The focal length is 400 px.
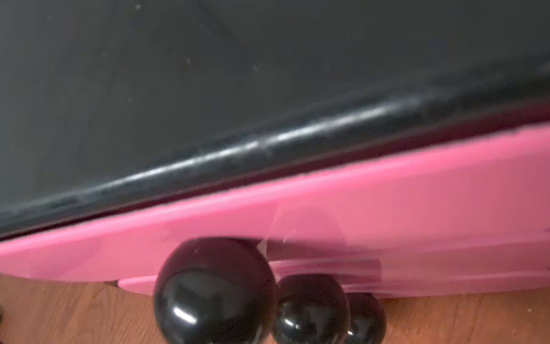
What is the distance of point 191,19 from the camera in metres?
0.078

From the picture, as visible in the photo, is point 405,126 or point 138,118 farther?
point 138,118

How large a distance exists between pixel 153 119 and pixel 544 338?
0.200 metres

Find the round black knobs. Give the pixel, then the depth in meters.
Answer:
(214, 300), 0.077 meters

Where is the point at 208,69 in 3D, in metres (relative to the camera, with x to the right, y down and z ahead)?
(-0.012, -0.017, 0.073)

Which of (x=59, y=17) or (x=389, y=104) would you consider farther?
(x=59, y=17)

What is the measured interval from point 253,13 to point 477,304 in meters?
0.188

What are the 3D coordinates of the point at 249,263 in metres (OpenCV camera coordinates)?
(-0.005, 0.018, 0.081)

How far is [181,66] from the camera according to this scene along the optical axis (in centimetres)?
7.6

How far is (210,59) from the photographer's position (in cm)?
7.3

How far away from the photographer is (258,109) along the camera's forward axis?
65 millimetres

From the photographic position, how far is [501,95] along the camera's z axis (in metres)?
0.052

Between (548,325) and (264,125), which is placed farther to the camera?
(548,325)

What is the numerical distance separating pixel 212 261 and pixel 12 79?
70 millimetres

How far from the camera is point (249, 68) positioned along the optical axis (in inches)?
2.69

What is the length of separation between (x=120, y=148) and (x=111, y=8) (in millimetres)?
32

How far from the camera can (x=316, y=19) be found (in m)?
0.065

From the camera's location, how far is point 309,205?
2.75 inches
